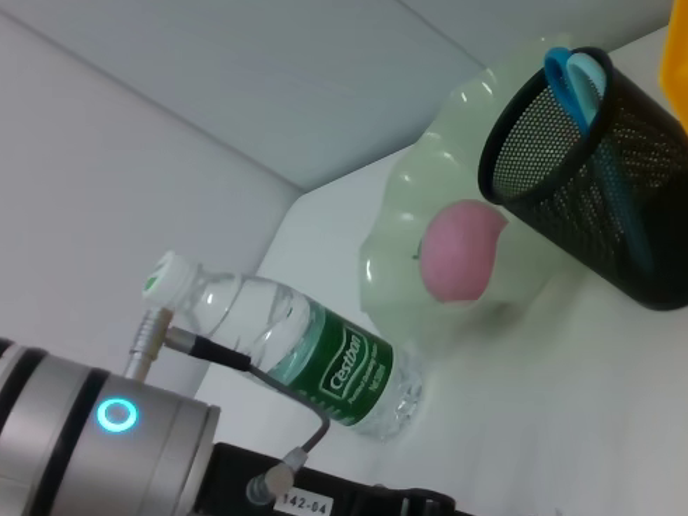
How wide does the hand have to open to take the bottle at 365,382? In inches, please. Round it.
2 in.

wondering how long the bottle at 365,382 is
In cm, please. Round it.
18 cm.

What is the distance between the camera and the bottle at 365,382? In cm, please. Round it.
52 cm.

